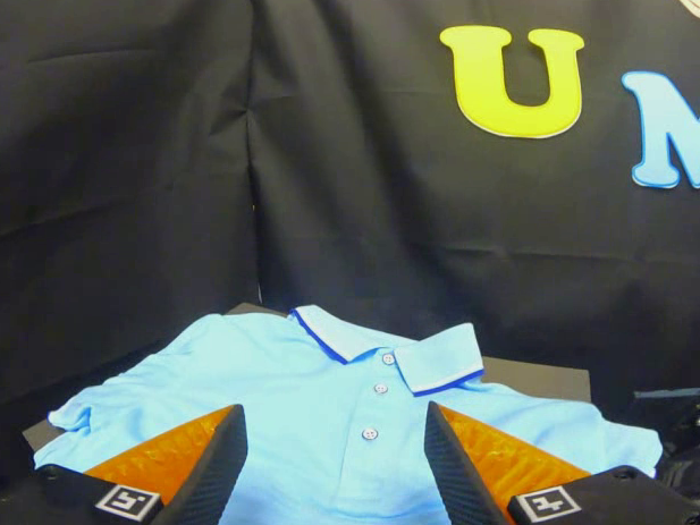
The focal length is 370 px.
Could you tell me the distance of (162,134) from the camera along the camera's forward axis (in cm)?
64.3

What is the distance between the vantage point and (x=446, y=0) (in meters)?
0.66

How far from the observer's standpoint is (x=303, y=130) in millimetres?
805

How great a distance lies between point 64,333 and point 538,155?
41.03 inches

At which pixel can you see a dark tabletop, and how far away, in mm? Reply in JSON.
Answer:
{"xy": [536, 378], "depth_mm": 266}

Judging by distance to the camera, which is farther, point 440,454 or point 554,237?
point 554,237

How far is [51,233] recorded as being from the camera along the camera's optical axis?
496 millimetres

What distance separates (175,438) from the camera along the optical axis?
10.9cm

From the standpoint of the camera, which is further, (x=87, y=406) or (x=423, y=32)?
(x=423, y=32)

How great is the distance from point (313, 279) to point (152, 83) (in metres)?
0.64

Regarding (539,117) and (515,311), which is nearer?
(539,117)

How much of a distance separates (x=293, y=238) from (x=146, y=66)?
56.9cm

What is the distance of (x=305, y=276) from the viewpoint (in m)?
0.90

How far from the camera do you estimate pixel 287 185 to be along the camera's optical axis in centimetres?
83.9

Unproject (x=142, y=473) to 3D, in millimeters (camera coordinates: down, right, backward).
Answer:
(73, -63, -81)

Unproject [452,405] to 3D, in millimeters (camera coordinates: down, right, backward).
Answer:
(107, 67, -221)

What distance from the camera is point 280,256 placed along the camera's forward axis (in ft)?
2.89

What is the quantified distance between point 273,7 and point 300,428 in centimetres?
102.3
